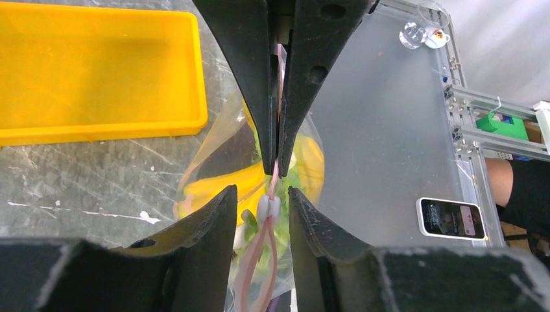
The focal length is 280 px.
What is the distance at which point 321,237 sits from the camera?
0.263 ft

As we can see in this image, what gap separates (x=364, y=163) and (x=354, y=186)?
2.37 inches

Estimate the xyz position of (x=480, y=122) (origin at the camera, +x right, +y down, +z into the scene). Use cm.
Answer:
(52.9, -9.0, 70.9)

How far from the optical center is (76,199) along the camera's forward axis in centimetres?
42.9

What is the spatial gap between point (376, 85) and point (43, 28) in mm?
682

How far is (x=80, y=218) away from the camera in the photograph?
0.420 m

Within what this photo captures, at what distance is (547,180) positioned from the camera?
0.769 m

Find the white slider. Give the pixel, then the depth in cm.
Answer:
[270, 206], 15.3 cm

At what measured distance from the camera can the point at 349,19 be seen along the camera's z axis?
0.086 meters

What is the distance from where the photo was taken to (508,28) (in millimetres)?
1137

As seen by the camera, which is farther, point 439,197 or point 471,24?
point 471,24

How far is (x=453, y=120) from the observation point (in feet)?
2.258

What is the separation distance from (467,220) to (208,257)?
657 millimetres

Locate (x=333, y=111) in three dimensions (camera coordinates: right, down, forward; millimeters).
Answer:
(128, -100, 606)

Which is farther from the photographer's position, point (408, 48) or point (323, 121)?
point (408, 48)

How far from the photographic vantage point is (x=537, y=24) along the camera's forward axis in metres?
1.128

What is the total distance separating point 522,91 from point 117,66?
192.6 cm

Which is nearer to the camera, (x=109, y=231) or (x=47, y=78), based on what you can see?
(x=109, y=231)
